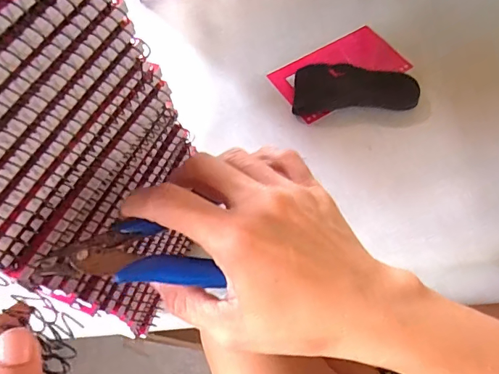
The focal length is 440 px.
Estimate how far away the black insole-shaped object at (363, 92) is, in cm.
42.1
